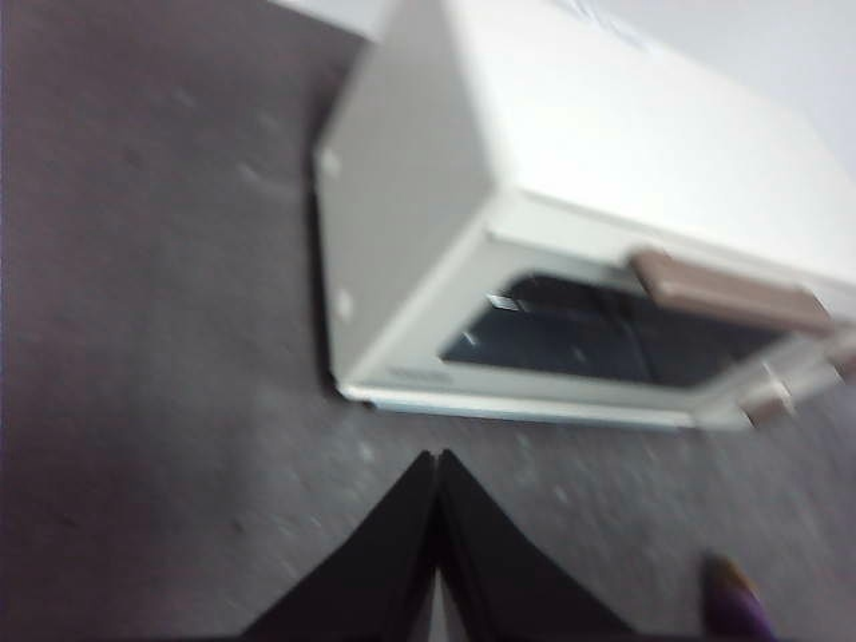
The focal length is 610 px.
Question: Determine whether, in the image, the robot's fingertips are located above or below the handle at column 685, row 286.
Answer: below

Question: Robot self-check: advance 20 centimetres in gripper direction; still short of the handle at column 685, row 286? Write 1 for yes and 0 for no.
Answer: 0

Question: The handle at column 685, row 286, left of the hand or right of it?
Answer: right

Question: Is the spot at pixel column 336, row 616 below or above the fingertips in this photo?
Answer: below

